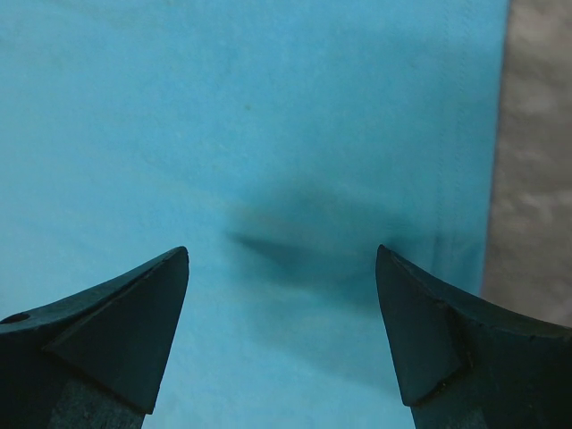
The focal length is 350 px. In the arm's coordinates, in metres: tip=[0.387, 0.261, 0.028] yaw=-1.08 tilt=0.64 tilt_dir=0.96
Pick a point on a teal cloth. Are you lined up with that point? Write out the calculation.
Teal cloth: pixel (279, 138)
Spot straight below the gripper: (291, 244)
Offset right in the image ~ -0.005 m
Offset up in the image ~ 0.048 m
Image right, in the arm's axes = (cos(yaw), sin(yaw)) = (cos(-1.08), sin(-1.08)) = (0.471, -0.882)
Image up, in the arm's axes = (-sin(yaw), cos(yaw)) = (0.882, 0.471)
Move = offset right * image right + offset up * image up = -0.005 * (0.471, -0.882) + 0.048 * (0.882, 0.471) = (0.040, 0.027) m
New position = tip + move = (0.387, 0.261) + (0.040, 0.027) = (0.427, 0.288) m
Distance to move = sqrt(0.040**2 + 0.027**2) = 0.048 m
Lined up (within 0.02 m)? 0.048 >= 0.02, so no
